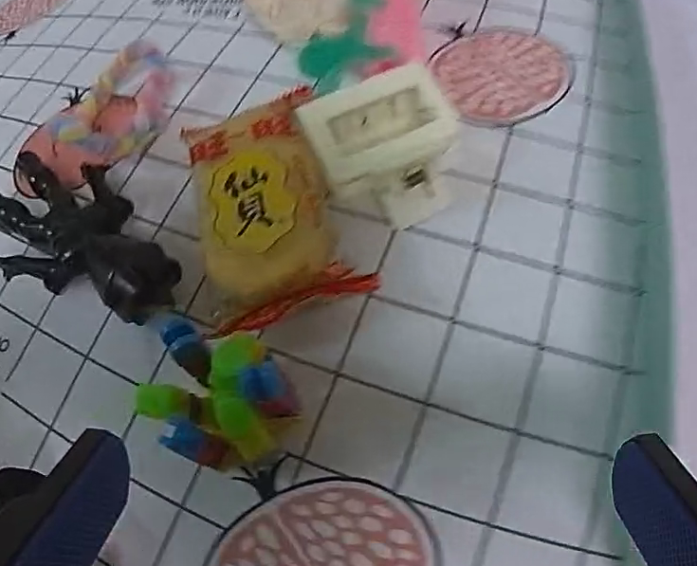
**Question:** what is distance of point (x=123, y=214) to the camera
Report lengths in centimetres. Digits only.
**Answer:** 20.2

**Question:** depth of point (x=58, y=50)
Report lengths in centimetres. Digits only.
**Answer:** 28.4

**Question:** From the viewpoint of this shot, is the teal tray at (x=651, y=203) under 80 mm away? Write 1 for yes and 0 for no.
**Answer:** 0

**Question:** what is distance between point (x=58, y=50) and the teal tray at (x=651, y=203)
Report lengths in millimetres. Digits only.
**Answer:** 311

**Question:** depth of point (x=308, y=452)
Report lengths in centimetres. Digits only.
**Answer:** 16.3

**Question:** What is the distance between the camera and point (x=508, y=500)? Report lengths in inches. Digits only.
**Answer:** 5.9

